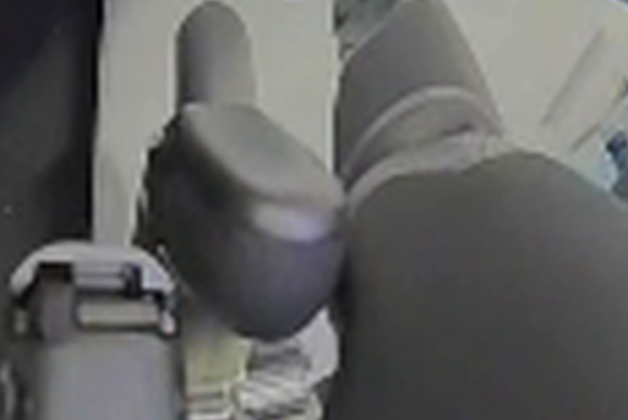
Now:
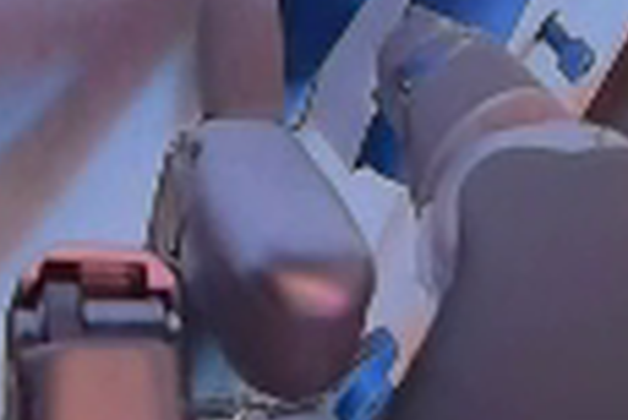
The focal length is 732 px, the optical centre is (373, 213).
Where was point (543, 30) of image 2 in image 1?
out of view
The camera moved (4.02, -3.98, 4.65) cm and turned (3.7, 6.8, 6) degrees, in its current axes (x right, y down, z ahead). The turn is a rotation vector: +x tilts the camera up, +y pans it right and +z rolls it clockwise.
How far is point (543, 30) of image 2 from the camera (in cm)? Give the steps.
Same point in image 1: out of view, so can't triangulate
Depth by eye ≈ 24.5 cm
